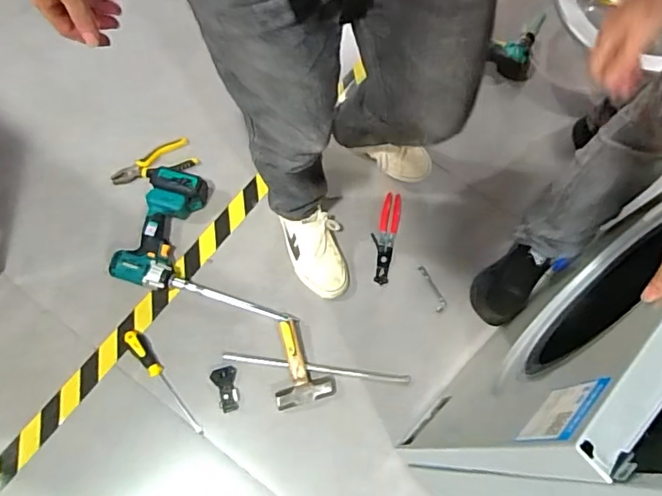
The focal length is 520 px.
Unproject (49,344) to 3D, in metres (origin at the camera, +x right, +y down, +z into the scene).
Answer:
(-0.559, 0.193, 1.030)

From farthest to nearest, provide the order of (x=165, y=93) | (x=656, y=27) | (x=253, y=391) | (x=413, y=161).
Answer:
(x=165, y=93), (x=413, y=161), (x=253, y=391), (x=656, y=27)

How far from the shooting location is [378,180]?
1162 mm

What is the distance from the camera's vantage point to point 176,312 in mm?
1064

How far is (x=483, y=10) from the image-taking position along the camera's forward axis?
0.58 m

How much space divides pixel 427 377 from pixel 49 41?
1.26 meters

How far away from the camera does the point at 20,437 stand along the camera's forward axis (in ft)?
3.16

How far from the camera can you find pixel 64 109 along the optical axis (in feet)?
4.27

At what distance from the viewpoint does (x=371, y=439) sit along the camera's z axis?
3.249 feet

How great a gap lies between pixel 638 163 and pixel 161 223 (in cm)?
89.1

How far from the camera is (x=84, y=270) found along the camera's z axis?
1100mm

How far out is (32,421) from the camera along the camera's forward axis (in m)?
0.98

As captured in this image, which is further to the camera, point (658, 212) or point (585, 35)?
point (585, 35)

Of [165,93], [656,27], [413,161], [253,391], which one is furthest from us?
[165,93]

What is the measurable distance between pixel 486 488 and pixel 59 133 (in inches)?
48.89

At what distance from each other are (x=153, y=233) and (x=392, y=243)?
51.1 centimetres

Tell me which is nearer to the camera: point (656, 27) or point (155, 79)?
point (656, 27)

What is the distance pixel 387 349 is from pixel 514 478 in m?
0.32

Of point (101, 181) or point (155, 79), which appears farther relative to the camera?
point (155, 79)

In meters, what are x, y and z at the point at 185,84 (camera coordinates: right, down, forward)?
(-0.384, -0.430, 1.364)

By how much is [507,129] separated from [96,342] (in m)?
1.07

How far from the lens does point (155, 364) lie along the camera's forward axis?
3.312ft

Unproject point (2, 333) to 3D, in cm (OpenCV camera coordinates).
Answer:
(-66.4, 17.3, 104.6)
